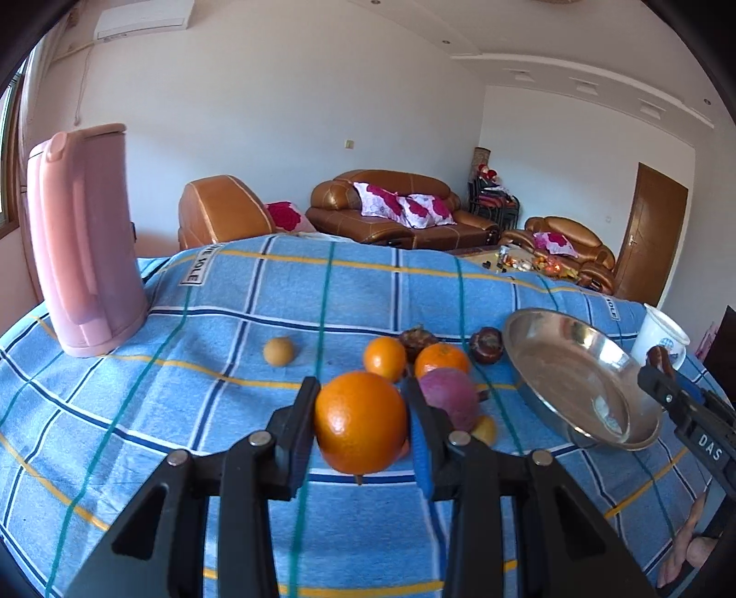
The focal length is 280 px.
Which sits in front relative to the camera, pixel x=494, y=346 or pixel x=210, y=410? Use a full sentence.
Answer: In the comparison between pixel x=494, y=346 and pixel x=210, y=410, the closer to the camera is pixel x=210, y=410.
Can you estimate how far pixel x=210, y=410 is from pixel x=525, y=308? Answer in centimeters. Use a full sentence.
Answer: The distance of pixel x=525, y=308 from pixel x=210, y=410 is about 35.3 centimetres.
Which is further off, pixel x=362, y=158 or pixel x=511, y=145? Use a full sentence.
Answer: Comparing pixel x=362, y=158 with pixel x=511, y=145, the object at greater depth is pixel x=511, y=145.
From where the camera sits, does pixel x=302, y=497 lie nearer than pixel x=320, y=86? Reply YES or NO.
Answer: YES
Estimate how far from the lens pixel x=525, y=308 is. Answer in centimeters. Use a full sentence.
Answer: Relative to the camera, pixel x=525, y=308 sits at a depth of 31.0 centimetres.
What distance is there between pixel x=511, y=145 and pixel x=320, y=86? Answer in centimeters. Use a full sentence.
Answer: Measured point to point, pixel x=511, y=145 and pixel x=320, y=86 are 306.1 centimetres apart.
